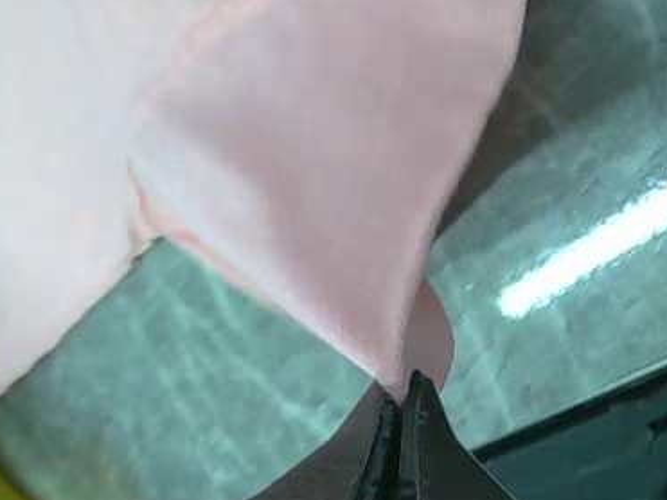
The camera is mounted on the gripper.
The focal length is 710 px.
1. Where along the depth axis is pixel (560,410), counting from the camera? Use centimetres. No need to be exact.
From where the picture was taken, pixel (560,410) is about 25 cm away.
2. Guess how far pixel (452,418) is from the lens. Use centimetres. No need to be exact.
Relative to the camera, pixel (452,418) sits at a depth of 29 cm.
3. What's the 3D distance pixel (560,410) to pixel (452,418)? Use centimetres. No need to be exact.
Going straight from pixel (560,410) to pixel (452,418) covers 5 cm.
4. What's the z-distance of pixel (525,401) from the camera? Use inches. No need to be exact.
From where the picture was taken, pixel (525,401) is about 10 in away.
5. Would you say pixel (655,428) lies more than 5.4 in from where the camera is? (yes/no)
yes
